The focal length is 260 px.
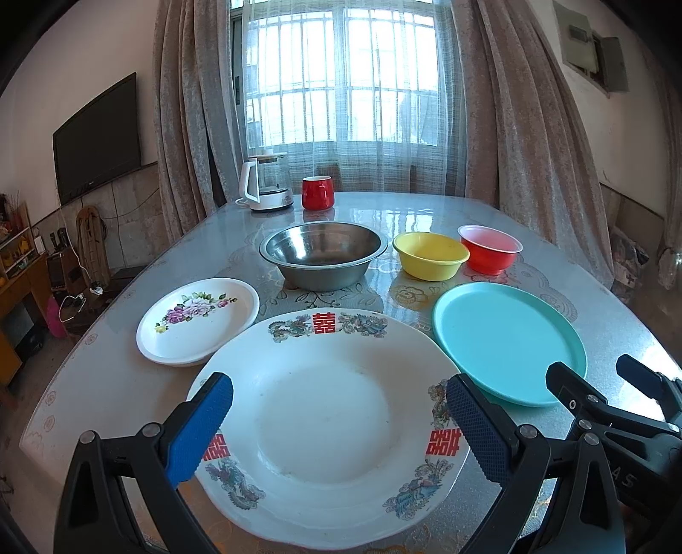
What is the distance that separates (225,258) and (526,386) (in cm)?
48.9

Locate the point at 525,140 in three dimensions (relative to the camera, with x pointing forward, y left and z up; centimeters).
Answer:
(71.6, -75.9, 64.0)

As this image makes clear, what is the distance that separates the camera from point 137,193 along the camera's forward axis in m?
1.10

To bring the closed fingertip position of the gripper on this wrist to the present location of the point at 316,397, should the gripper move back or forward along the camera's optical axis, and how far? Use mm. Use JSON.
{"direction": "forward", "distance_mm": 66}

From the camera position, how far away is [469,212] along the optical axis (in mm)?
698

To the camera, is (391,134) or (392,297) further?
(391,134)

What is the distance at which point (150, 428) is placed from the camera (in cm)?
6.0

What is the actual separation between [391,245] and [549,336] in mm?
313

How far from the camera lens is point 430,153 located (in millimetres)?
1038

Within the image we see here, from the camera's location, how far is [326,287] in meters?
0.33

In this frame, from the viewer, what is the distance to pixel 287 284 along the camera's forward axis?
0.36 metres

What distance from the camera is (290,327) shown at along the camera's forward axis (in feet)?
0.76

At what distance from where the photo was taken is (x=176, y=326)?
0.27 m

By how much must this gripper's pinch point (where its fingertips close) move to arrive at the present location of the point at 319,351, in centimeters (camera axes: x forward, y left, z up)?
(9.6, 1.7, -1.3)

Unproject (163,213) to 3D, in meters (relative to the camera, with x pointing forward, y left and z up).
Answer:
(1.108, 0.925, 0.443)

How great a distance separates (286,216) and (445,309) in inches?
19.42

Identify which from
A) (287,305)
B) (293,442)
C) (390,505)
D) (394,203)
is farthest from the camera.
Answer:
(394,203)

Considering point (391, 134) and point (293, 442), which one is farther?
point (391, 134)

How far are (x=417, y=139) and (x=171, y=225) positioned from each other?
129.9 centimetres

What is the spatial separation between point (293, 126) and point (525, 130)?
106.4 centimetres

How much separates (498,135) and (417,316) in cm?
105.7

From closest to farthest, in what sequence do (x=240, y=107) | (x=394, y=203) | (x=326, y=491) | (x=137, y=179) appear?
(x=326, y=491), (x=394, y=203), (x=240, y=107), (x=137, y=179)

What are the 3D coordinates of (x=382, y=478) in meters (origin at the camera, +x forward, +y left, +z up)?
(0.135, -0.028, -0.114)

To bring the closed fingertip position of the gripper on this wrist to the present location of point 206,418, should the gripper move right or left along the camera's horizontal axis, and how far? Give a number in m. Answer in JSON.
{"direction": "left", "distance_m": 0.048}

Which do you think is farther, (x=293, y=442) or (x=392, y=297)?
(x=392, y=297)

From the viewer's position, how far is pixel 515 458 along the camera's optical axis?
5.2 cm

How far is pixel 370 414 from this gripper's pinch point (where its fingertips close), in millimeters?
78
